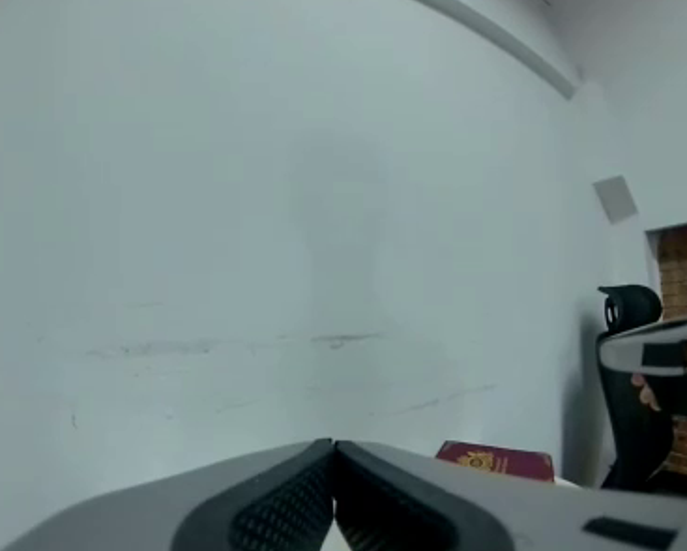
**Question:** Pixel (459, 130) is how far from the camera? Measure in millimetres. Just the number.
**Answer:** 709

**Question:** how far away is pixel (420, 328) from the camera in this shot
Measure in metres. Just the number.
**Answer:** 0.569

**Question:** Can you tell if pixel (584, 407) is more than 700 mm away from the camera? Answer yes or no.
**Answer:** Yes

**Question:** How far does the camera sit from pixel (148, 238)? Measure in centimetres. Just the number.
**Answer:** 40.1

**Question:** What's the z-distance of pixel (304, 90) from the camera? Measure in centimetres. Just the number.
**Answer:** 54.2

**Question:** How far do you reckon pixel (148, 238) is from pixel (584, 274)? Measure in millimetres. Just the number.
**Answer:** 1340

